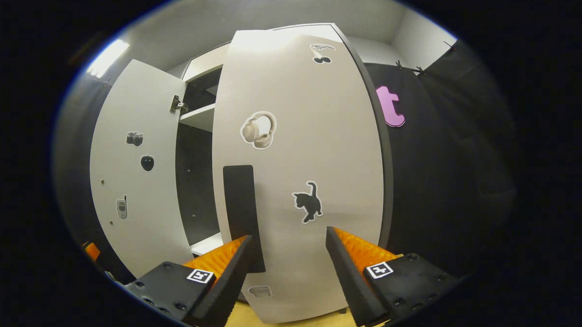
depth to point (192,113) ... 35 centimeters
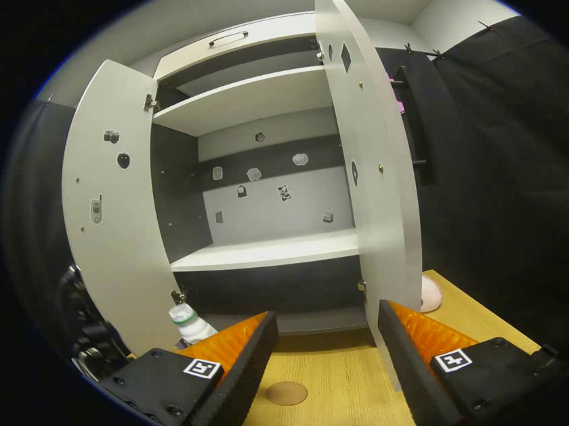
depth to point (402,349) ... 7 centimeters
